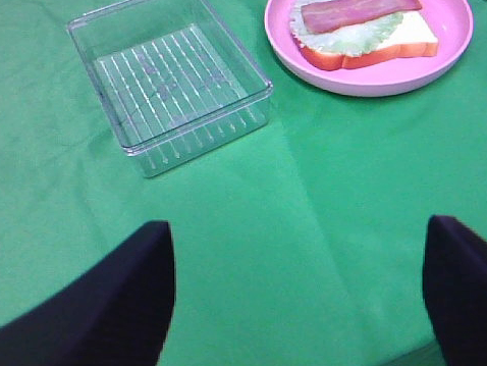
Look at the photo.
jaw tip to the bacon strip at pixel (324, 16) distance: 41.8cm
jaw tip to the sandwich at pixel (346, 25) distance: 41.1cm
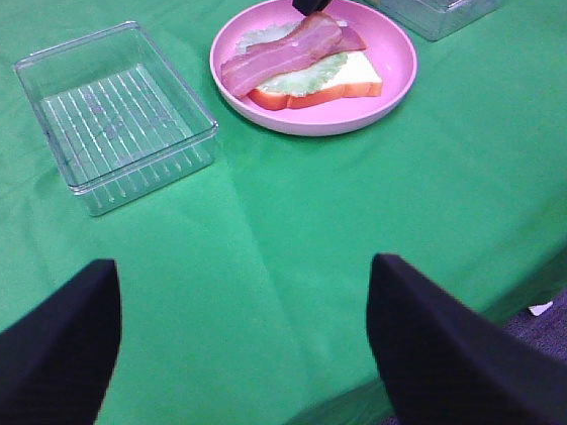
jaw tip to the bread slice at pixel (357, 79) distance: 41.2cm
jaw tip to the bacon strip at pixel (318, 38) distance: 44.3cm
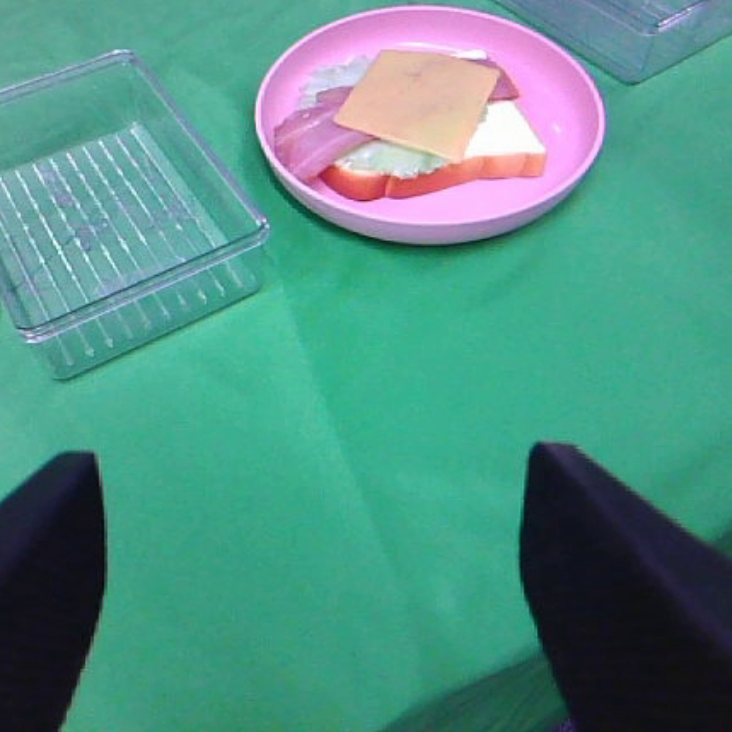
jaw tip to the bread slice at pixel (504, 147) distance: 41.3cm
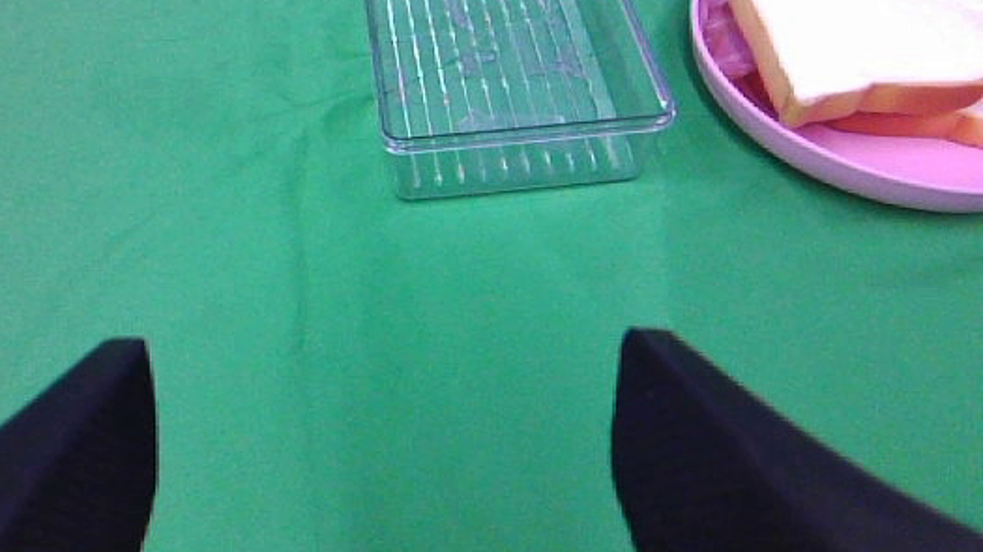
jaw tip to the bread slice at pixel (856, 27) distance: 40.5cm
